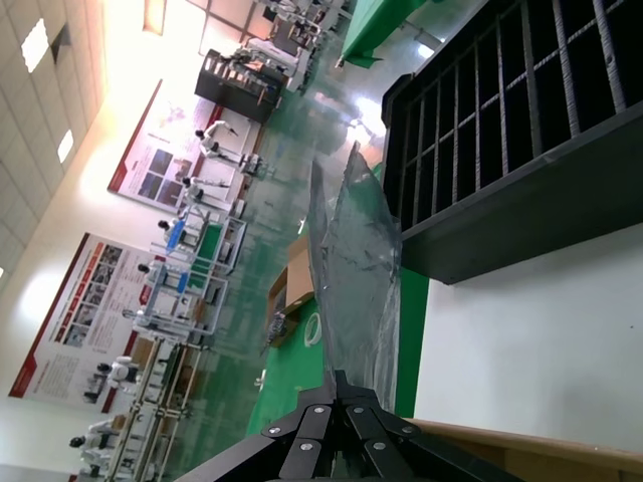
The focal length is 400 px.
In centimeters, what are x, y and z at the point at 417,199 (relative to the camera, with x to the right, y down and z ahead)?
(14.0, -5.7, 56.1)

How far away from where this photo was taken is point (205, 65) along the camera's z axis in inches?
299.40

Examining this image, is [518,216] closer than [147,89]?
Yes

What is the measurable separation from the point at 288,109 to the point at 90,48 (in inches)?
134.41

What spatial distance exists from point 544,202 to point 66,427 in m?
8.111

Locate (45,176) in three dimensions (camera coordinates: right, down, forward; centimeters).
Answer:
(-451.9, -104.2, 645.3)

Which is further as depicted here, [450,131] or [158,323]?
[158,323]

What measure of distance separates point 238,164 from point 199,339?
345.6cm

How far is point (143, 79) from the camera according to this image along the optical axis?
7.867 m

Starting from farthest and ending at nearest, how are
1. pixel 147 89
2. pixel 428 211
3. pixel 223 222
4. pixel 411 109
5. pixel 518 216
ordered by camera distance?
pixel 147 89 > pixel 223 222 > pixel 411 109 > pixel 428 211 > pixel 518 216

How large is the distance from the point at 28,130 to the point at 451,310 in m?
6.836

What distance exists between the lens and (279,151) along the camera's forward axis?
6.735 m

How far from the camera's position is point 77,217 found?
23.131ft

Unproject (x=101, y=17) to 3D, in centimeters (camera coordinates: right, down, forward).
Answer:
(-361.7, -369.8, 649.8)

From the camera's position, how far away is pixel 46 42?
532.8cm

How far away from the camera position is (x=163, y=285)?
649.0 cm

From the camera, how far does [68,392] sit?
6538 millimetres

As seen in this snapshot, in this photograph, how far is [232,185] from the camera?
7992mm

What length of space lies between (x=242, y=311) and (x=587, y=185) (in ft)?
17.402

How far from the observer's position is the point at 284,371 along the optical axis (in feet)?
3.927

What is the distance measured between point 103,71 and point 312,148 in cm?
491.6

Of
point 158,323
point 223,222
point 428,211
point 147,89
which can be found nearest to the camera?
point 428,211

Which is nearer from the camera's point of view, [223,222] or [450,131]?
[450,131]
